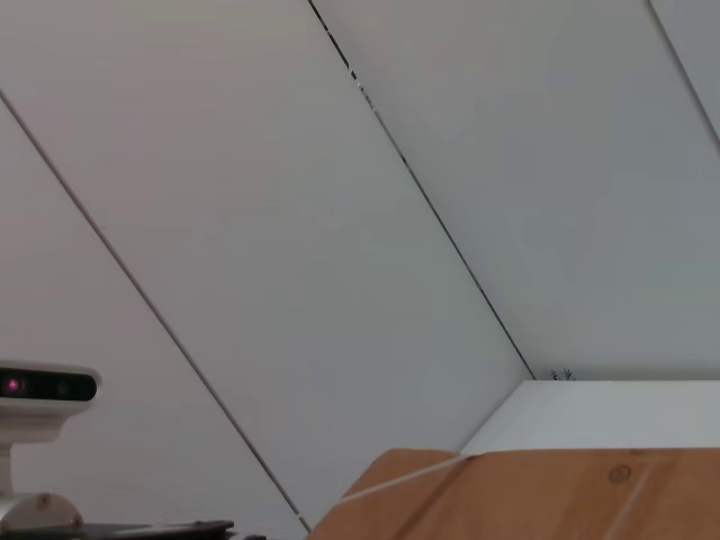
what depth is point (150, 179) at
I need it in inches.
32.9
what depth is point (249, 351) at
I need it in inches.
34.7
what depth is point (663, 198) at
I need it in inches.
29.2
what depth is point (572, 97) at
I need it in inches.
29.7
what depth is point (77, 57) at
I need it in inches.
31.7
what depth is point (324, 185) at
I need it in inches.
37.9
